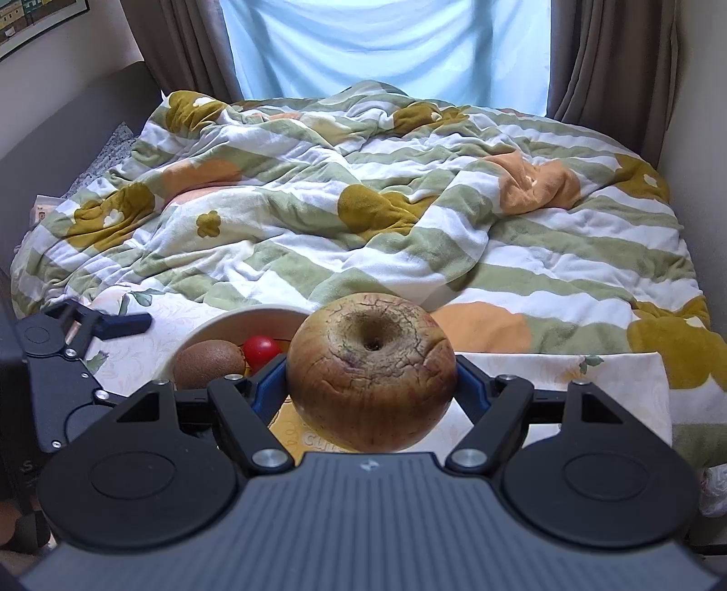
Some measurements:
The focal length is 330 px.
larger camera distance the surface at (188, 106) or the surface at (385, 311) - the surface at (188, 106)
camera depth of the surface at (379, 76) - 1182 mm
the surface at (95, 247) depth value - 727 mm
